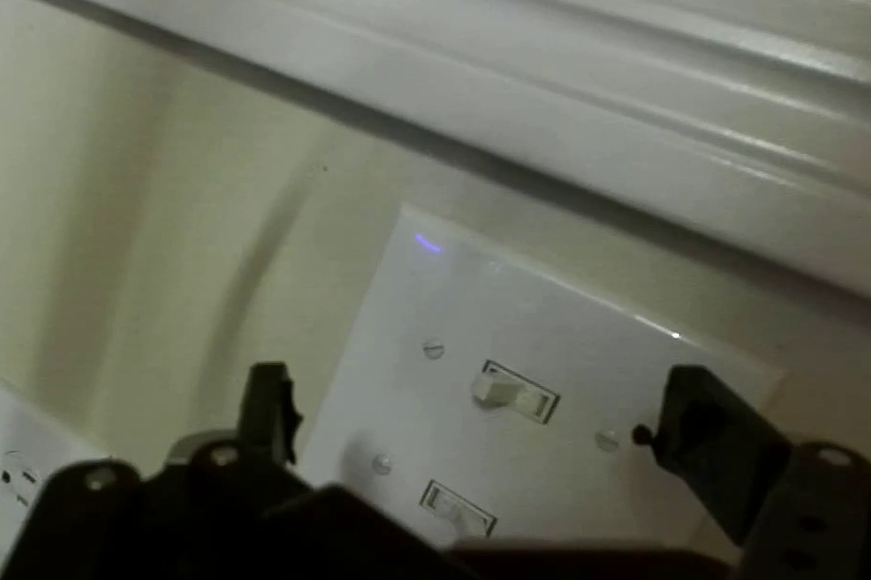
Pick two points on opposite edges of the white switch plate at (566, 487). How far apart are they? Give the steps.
Real size ≈ 7.8 cm
Opposite edges: (494, 515), (592, 294)
Size in pixels = √((592 - 494)² + (515 - 294)²) = 242 px
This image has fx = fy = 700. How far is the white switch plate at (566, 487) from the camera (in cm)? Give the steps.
Depth = focal length · real size / size in pixels = 700 · 7.8 / 242 = 22.6 cm
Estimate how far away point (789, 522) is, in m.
0.092
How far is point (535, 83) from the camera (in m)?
0.209
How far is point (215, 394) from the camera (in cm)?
27.8
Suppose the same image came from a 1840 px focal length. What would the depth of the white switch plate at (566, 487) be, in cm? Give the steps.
Depth = focal length · real size / size in pixels = 1840 · 7.8 / 242 = 59.3 cm
